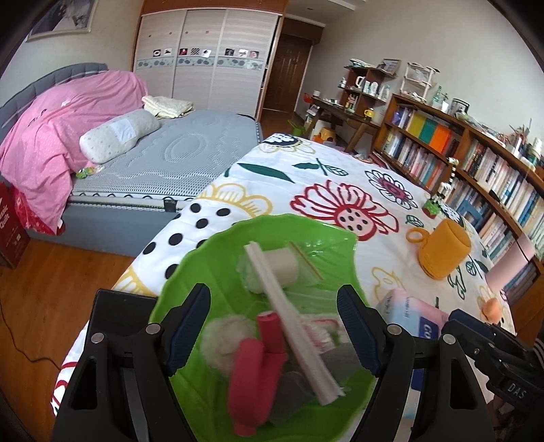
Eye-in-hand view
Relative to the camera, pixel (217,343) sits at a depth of 123 mm.
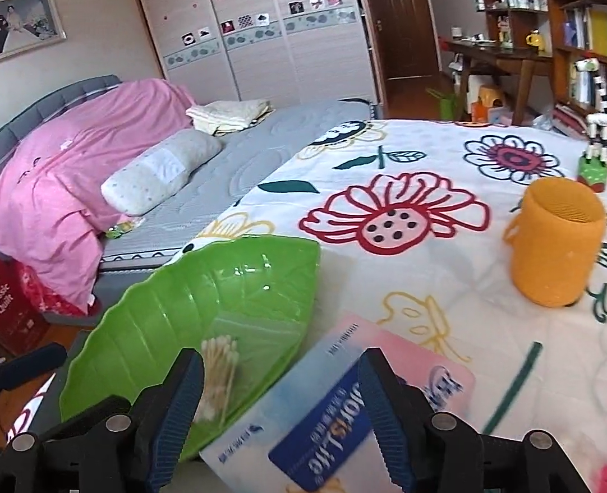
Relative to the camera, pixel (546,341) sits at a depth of 196 mm.
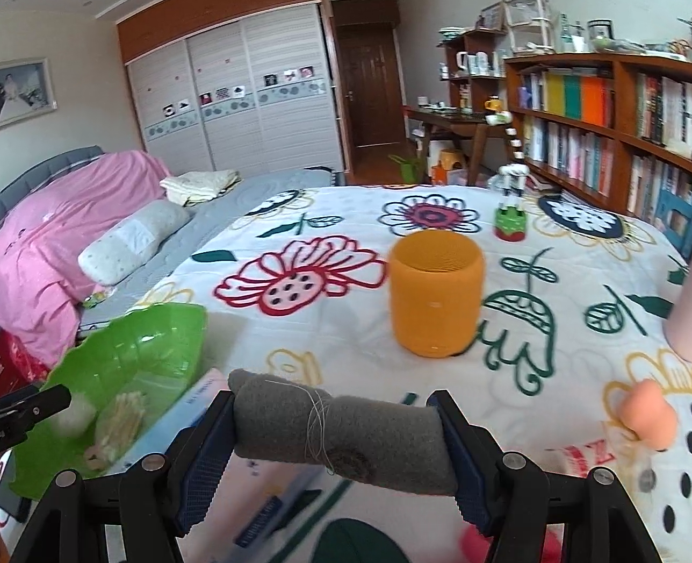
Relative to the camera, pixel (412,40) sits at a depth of 3426 mm.
